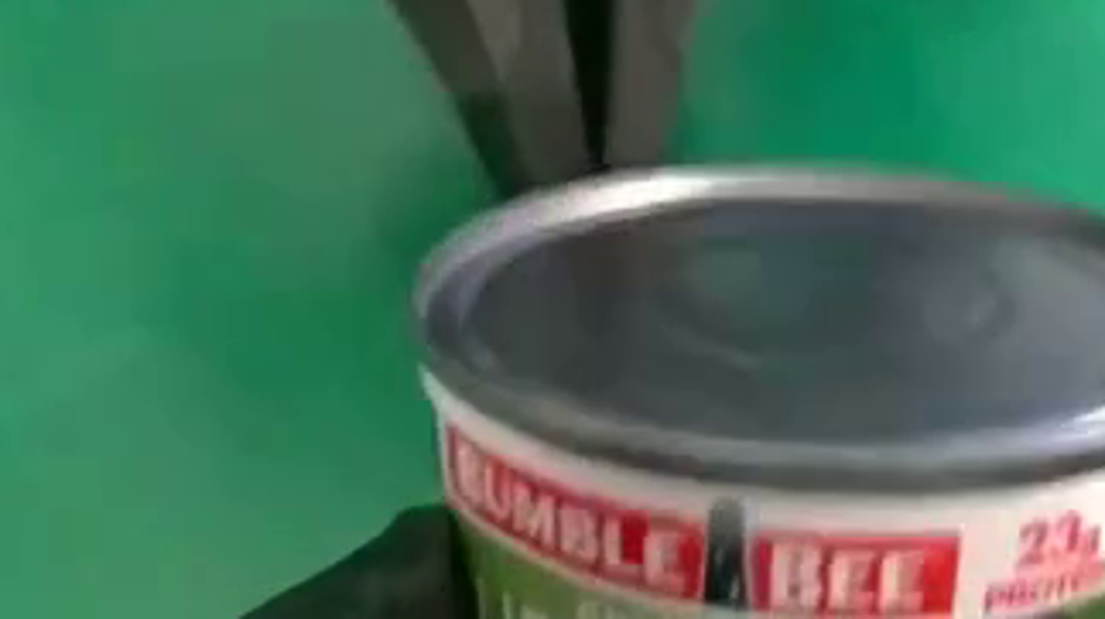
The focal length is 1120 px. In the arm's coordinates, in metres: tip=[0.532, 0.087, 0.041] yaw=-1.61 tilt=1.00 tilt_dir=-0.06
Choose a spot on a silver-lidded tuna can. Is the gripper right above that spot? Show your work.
Silver-lidded tuna can: at (833, 459)
Where the gripper would land: (822, 551)
Gap right in the image ≈ -0.003 m
Gap up in the image ≈ -0.007 m, after correcting for the viewing angle (in raw pixels, the point is above the landing spot)
Image right, in the arm's axes = (cos(yaw), sin(yaw)) = (cos(-1.61), sin(-1.61)) = (-0.039, -0.999)
Image up, in the arm's axes = (-sin(yaw), cos(yaw)) = (0.999, -0.039)
Move = gap right · image right + gap up · image up = -0.003 · (-0.039, -0.999) + (-0.007) · (0.999, -0.039) = (-0.007, 0.003) m
Goal = tip + move = (0.532, 0.087) + (-0.007, 0.003) = (0.525, 0.090) m
Distance to move = √((-0.007)² + 0.003²) = 0.008 m
Lined up (within 0.02 m)? 0.008 < 0.02, so yes
